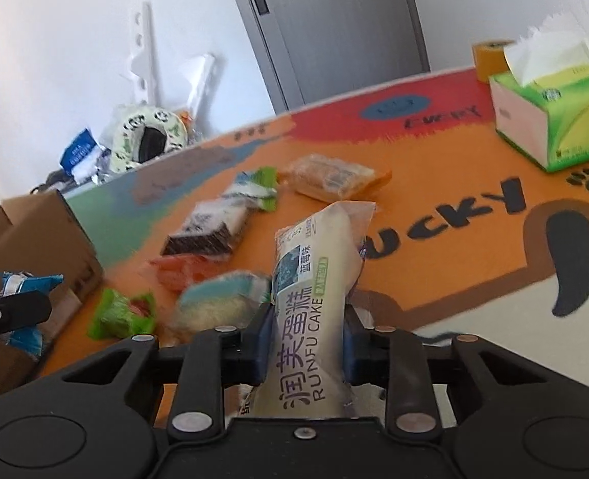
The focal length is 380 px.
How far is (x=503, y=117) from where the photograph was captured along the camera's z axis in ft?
0.956

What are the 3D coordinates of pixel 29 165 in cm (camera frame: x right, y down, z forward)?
(-170.6, -44.7, 199.2)

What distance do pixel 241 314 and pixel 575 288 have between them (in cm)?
18.9

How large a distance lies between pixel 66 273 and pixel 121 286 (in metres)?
0.052

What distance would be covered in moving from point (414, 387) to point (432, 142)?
1.070 feet

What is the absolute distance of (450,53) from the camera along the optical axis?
144.7cm

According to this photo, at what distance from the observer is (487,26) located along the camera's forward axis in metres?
1.031

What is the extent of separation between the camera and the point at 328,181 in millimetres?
300

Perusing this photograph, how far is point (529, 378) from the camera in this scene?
0.068 m

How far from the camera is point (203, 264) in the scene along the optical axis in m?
0.267

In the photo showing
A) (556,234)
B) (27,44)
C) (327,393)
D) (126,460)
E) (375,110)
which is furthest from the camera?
(27,44)

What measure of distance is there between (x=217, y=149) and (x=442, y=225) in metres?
0.383

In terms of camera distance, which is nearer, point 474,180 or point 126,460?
point 126,460

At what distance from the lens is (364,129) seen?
42.7cm

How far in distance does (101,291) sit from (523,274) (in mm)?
337

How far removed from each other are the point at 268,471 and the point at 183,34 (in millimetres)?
2003

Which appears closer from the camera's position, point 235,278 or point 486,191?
point 235,278

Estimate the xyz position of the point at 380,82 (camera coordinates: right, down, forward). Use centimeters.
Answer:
(45.1, -82.2, 185.2)

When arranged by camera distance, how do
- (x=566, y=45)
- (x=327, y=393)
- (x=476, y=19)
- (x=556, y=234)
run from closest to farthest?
1. (x=327, y=393)
2. (x=556, y=234)
3. (x=566, y=45)
4. (x=476, y=19)

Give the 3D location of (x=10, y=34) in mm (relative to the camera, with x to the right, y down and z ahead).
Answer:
(-1665, -1153, 1512)

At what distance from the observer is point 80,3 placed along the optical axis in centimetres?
149.5

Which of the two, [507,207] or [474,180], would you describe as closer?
[507,207]

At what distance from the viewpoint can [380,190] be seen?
310 millimetres
